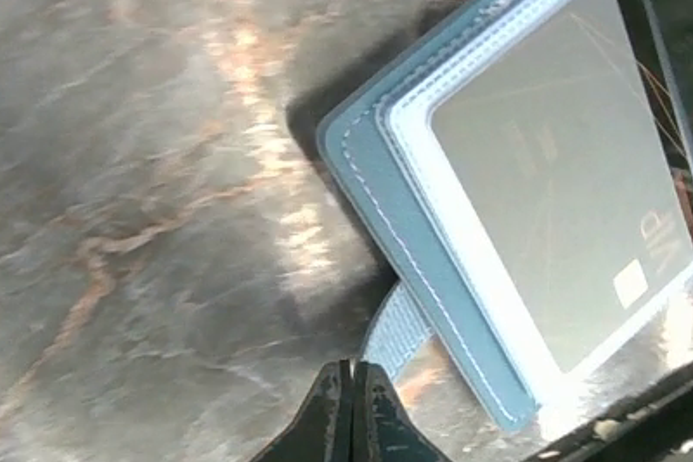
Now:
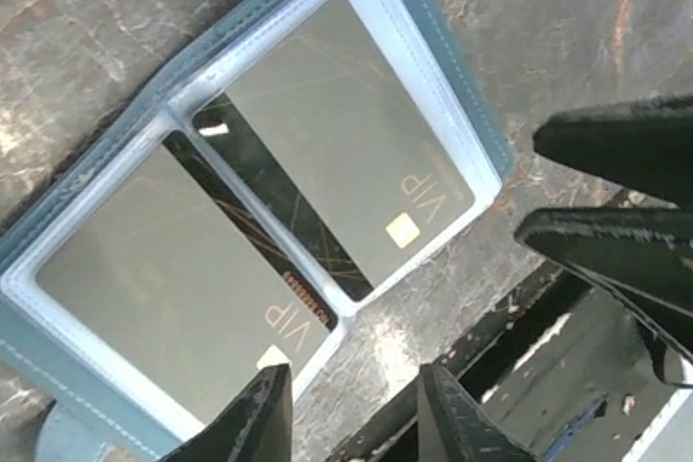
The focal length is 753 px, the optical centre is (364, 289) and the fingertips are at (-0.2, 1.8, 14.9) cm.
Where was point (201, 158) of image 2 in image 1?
[641, 3]
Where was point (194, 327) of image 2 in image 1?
[570, 221]
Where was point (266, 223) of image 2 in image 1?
[674, 106]
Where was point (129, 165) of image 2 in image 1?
out of view
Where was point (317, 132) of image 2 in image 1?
out of view
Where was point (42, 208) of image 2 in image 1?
[452, 29]
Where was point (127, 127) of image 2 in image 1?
out of view
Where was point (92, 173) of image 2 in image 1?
out of view
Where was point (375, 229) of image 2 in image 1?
out of view
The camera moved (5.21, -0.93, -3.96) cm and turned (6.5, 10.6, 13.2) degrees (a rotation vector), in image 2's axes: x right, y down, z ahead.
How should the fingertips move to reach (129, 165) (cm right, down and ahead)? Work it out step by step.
Same point in image 1: out of view, so can't triangulate
Estimated depth ≈ 19.0 cm
Right of the camera = (x − centre x) × depth / focal length = (129 − 364) × 19.0 / 753 = -5.9 cm
Down from the camera = (y − centre y) × depth / focal length = (165 − 289) × 19.0 / 753 = -3.1 cm
From the fingertips = (right, down, depth) − fingertips = (-5.9, -3.1, 19.0) − (-0.2, 1.8, 14.9) = (-5.7, -4.9, 4.1) cm
Would closing now pinch that exact spot? no
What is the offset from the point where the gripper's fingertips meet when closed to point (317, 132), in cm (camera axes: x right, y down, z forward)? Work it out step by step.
Same point in image 1: out of view, so can't triangulate
Estimated depth ≈ 22.3 cm
Right of the camera = (x − centre x) × depth / focal length = (317 − 364) × 22.3 / 753 = -1.4 cm
Down from the camera = (y − centre y) × depth / focal length = (132 − 289) × 22.3 / 753 = -4.6 cm
From the fingertips = (right, down, depth) − fingertips = (-1.4, -4.6, 22.3) − (-0.2, 1.8, 14.9) = (-1.2, -6.4, 7.4) cm
Would closing now pinch that exact spot? no
